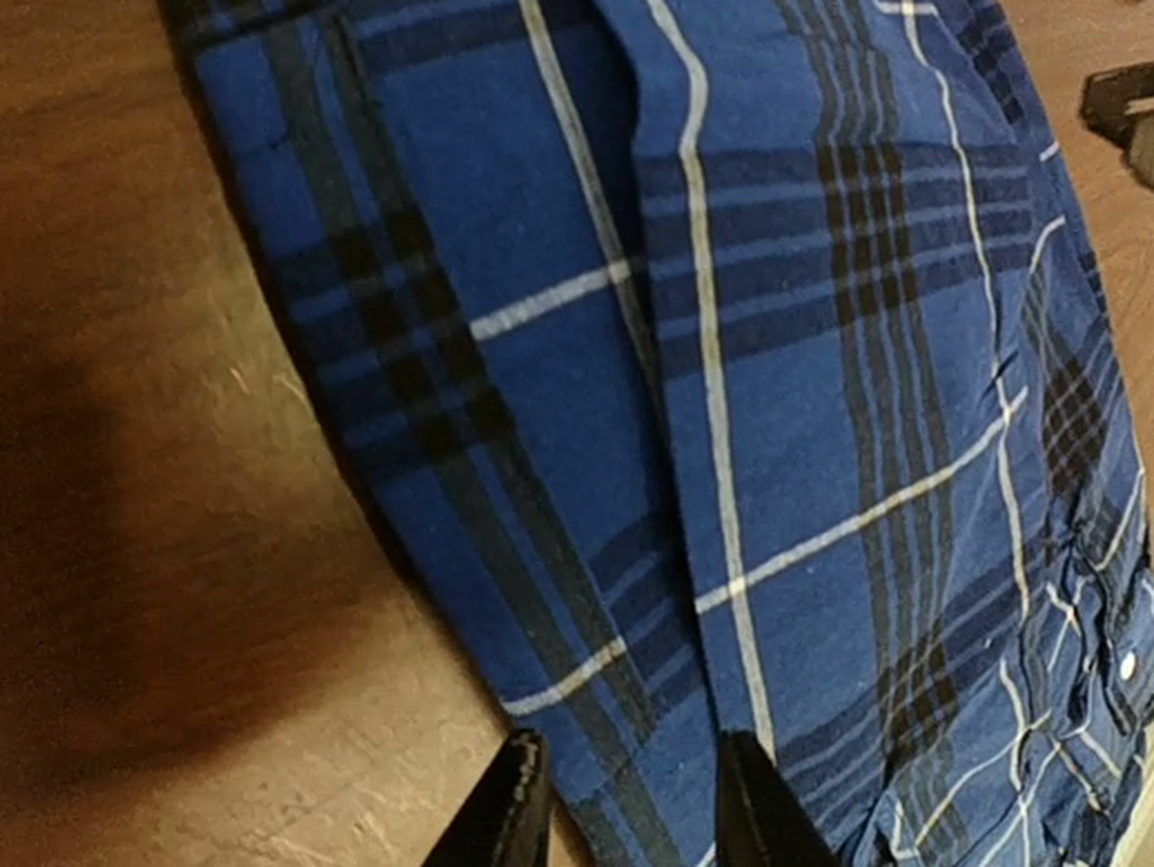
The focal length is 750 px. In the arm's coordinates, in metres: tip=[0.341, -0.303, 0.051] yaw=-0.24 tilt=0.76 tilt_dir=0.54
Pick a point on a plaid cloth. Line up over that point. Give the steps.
Plaid cloth: at (653, 197)
Going straight down, the gripper lands at: (528, 697)
Offset right in the picture ≈ 0.015 m
Offset up in the picture ≈ 0.085 m
Picture right, in the arm's axes = (cos(yaw), sin(yaw)) = (cos(-0.24), sin(-0.24)) = (0.971, -0.238)
Picture up, in the arm's axes = (-sin(yaw), cos(yaw)) = (0.238, 0.971)
Move = offset right × picture right + offset up × picture up = 0.015 × (0.971, -0.238) + 0.085 × (0.238, 0.971) = (0.035, 0.079) m
Goal = tip + move = (0.341, -0.303) + (0.035, 0.079) = (0.376, -0.224) m
Length of the move = √(0.035² + 0.079²) = 0.086 m
Lined up before the move (within 0.02 m)? 0.086 ≥ 0.02, so no
